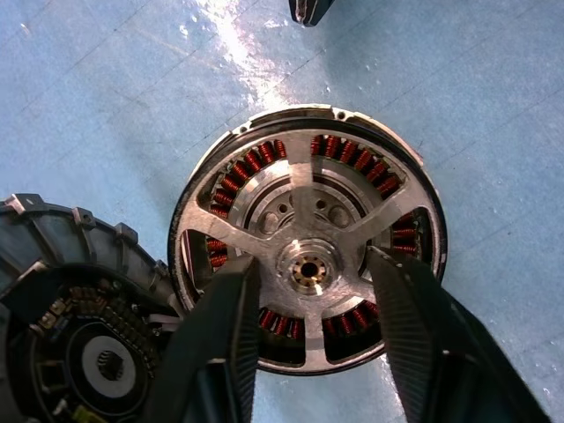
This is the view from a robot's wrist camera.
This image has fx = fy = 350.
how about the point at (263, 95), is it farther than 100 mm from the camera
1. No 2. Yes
2. Yes
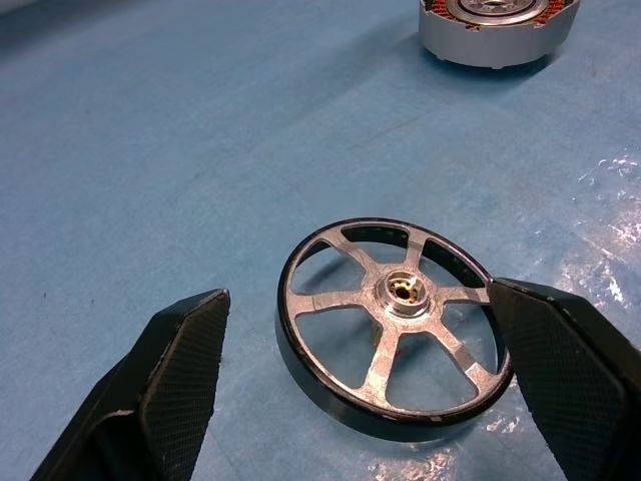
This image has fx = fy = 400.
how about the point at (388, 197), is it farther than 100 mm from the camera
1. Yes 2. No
1. Yes
